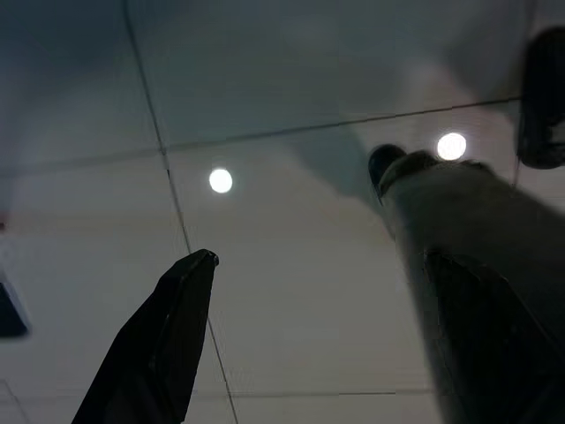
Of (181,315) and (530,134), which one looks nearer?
(181,315)

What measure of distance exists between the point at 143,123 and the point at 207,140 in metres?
0.110

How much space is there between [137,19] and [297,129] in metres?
0.290

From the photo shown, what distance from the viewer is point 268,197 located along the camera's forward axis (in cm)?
61.4

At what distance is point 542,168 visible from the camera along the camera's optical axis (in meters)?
0.540

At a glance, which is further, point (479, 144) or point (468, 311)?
point (479, 144)

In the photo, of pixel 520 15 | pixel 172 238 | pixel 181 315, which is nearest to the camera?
pixel 181 315

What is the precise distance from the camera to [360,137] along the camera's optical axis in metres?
0.574

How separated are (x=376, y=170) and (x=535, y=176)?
259 millimetres

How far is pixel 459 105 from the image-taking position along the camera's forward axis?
54.7 cm

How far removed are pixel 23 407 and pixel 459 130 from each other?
3.553ft

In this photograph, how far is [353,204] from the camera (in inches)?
23.98

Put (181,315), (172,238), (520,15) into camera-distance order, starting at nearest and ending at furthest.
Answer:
(181,315) < (520,15) < (172,238)

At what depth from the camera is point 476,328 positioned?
85 mm

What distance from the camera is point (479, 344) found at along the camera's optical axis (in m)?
0.083

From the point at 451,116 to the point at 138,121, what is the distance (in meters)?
0.499

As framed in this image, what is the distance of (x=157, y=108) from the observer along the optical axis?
576 millimetres

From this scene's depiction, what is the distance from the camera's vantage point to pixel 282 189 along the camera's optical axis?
60.8 cm

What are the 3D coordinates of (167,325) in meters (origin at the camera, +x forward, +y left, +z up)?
(0.075, 0.025, -0.024)

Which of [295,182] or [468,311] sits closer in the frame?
[468,311]

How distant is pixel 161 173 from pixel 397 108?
0.401 meters

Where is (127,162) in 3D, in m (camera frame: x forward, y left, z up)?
(0.609, 0.268, 0.083)

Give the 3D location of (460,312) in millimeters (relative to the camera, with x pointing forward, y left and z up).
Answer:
(93, -45, -26)
